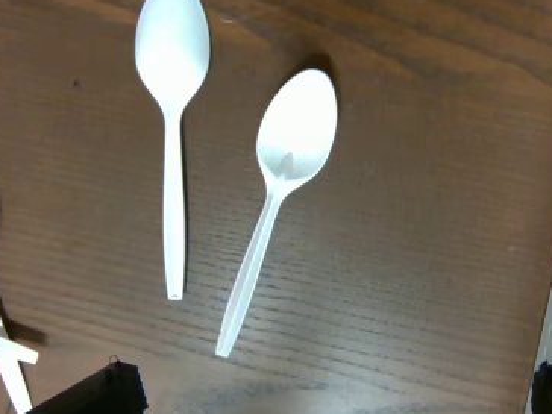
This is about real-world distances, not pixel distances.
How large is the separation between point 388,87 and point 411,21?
3.4 cm

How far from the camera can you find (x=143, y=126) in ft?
0.884

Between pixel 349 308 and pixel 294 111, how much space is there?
0.376 feet

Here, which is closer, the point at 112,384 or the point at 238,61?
the point at 112,384

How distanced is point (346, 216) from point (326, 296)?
48 millimetres

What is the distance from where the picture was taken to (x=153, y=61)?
0.838ft

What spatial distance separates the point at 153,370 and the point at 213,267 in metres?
0.074

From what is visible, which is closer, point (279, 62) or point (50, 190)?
point (279, 62)

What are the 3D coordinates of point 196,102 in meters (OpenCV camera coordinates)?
(-0.040, -0.054, 0.264)

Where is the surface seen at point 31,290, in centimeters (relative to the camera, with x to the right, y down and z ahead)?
(-13.7, 4.7, 29.3)

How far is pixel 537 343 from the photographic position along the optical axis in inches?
10.71

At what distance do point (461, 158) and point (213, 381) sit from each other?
19.2 cm

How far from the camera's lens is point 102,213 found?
28.1 cm

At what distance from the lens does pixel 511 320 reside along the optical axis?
0.271m

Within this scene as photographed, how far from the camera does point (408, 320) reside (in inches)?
10.88

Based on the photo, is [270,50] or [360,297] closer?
[270,50]

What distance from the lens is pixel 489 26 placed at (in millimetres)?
243

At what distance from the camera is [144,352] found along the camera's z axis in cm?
29.5

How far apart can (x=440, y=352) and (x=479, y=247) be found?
66 millimetres

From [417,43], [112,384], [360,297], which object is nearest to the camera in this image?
[112,384]

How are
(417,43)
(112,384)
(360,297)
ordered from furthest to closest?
(360,297) > (417,43) > (112,384)

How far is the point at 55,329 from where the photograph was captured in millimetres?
297

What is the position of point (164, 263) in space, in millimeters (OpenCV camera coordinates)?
(-61, 31, 283)
